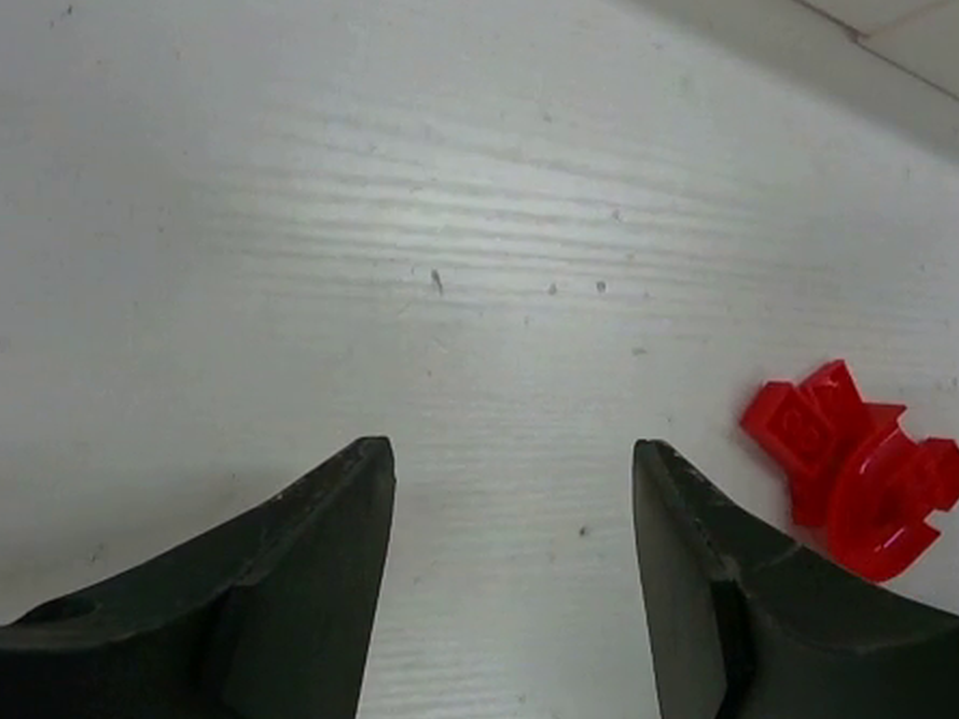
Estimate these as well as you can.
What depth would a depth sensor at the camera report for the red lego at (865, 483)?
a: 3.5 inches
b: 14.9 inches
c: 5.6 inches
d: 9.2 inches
d
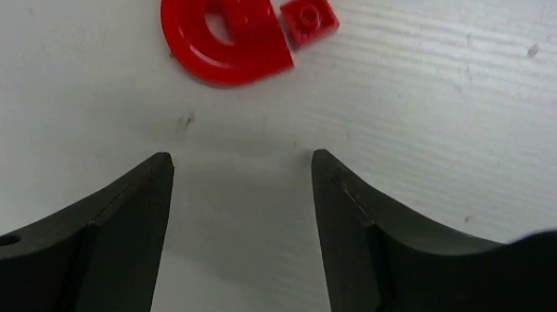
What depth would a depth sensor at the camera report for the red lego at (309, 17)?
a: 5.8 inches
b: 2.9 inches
a
